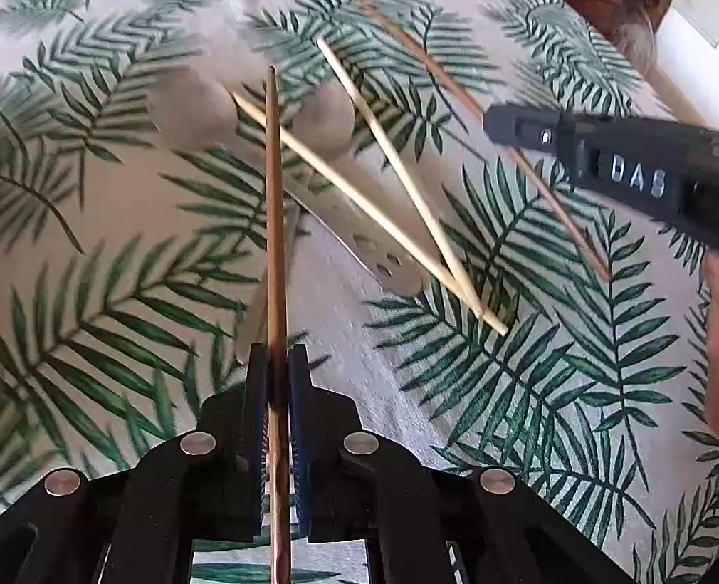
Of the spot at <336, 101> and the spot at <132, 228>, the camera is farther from the spot at <336, 101>.
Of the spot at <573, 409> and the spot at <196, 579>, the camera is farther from the spot at <573, 409>.
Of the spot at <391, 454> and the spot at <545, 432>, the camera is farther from the spot at <545, 432>.
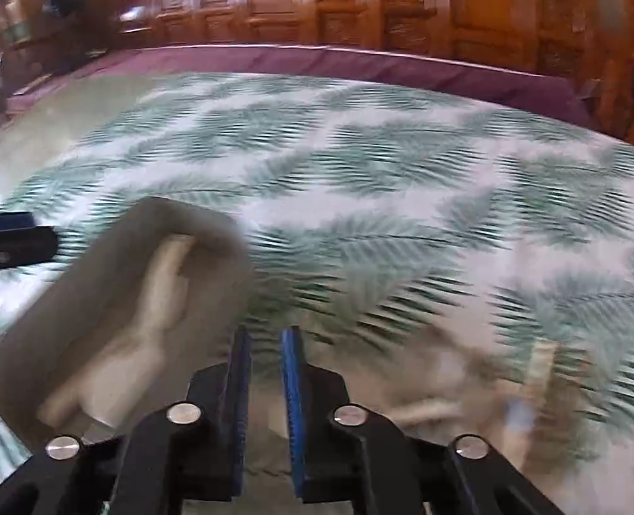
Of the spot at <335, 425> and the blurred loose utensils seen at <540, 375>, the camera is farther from the blurred loose utensils seen at <540, 375>.
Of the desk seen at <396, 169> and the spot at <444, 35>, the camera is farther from the spot at <444, 35>.
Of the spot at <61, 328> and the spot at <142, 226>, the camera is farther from the spot at <142, 226>.
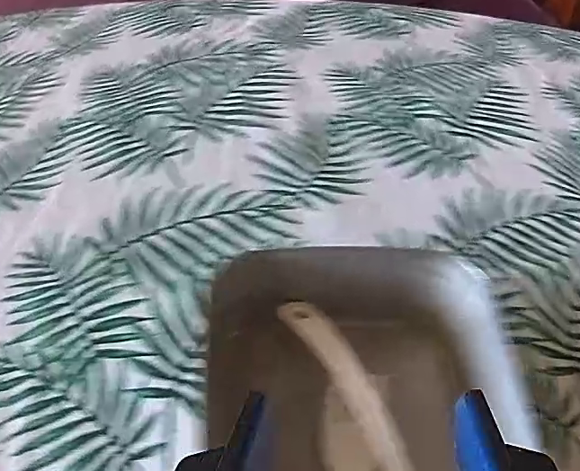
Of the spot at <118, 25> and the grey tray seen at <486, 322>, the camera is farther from the spot at <118, 25>.
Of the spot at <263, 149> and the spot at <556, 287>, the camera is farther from the spot at <263, 149>.
